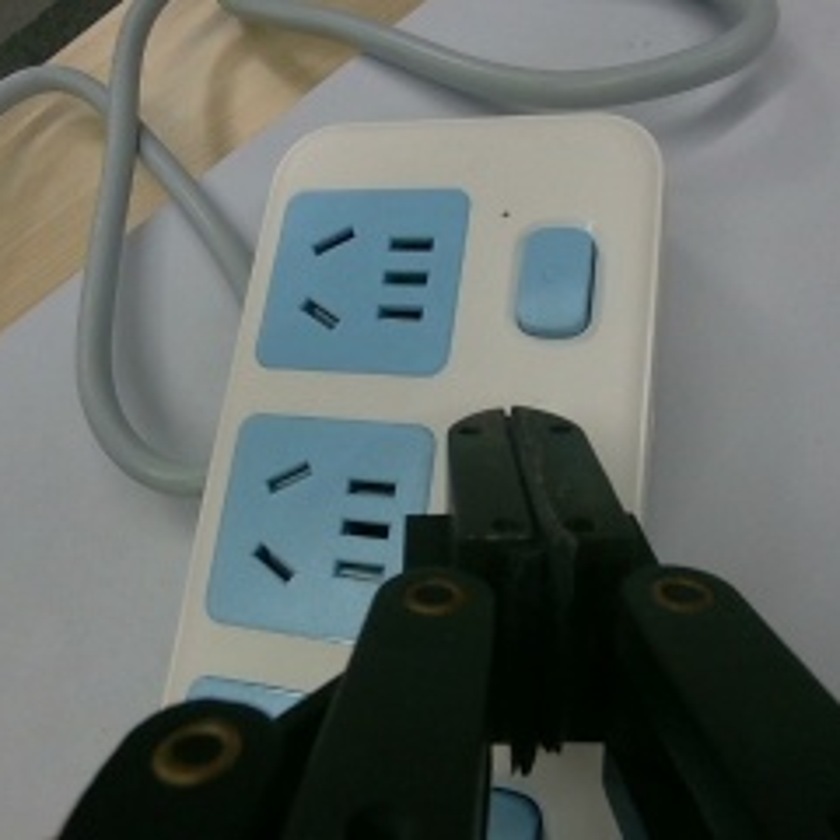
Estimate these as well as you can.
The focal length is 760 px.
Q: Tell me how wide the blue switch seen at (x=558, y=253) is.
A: approximately 1.2cm
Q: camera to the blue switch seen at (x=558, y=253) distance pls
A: approximately 12.1cm
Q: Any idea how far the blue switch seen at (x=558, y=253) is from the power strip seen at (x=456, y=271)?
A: approximately 1.7cm
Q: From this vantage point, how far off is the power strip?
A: approximately 12.6cm
